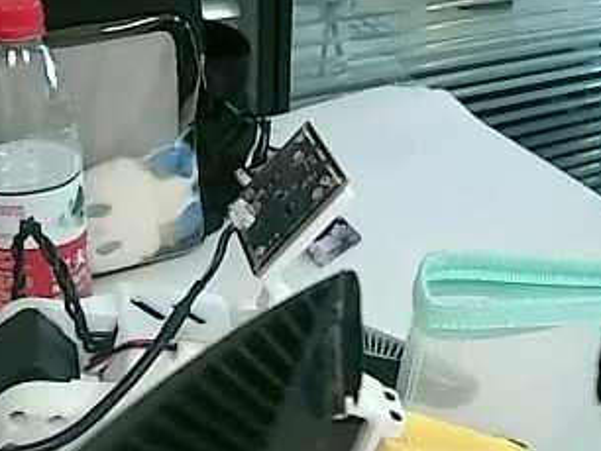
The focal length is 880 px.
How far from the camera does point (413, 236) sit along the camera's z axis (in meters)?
0.687

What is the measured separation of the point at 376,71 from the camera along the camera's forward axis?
955mm

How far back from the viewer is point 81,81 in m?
0.565

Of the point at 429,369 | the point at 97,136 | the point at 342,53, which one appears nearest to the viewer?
the point at 429,369

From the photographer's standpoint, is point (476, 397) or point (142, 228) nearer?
point (476, 397)

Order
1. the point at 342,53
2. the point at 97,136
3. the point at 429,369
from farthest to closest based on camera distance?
the point at 342,53, the point at 97,136, the point at 429,369

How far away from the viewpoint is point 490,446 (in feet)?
0.999

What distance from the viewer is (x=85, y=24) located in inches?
21.84

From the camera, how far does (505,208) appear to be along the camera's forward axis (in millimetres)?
722

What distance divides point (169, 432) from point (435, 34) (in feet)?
3.002

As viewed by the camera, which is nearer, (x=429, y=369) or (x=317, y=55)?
(x=429, y=369)

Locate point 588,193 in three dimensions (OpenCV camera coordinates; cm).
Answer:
(24.8, -2.7, 74.2)

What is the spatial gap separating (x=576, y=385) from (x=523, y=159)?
0.509 meters

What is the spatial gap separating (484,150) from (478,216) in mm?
123

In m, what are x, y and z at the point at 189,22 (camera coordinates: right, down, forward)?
(-0.074, -0.136, 0.596)

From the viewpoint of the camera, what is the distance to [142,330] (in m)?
0.291

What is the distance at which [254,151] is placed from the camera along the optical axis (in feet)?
2.209

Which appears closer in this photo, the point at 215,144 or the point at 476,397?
the point at 476,397

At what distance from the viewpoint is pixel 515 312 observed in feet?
0.954

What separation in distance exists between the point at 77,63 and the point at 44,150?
3.37 inches

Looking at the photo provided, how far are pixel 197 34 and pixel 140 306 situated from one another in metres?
0.346

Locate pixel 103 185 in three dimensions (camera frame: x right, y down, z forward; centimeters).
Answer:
(-12.6, -2.7, 59.4)

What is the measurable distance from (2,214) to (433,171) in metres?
0.391
